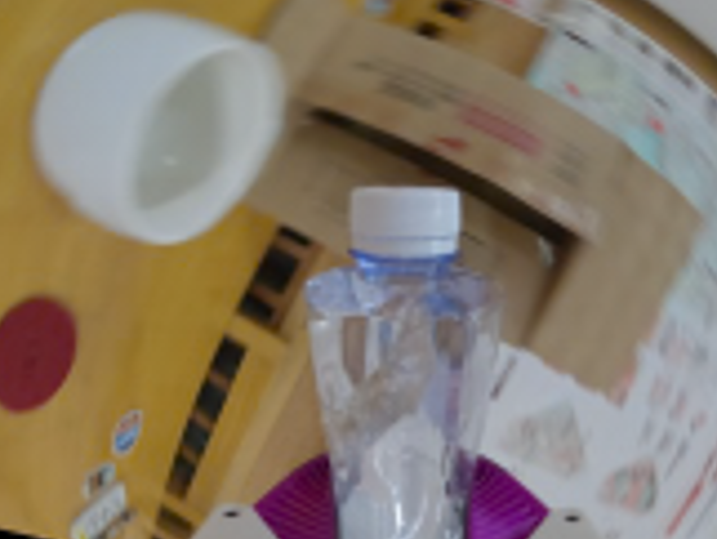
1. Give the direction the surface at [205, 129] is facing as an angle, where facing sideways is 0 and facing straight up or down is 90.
8°
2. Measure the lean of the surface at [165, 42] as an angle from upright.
1°
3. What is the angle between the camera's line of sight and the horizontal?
10°
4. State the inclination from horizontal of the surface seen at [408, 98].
89°
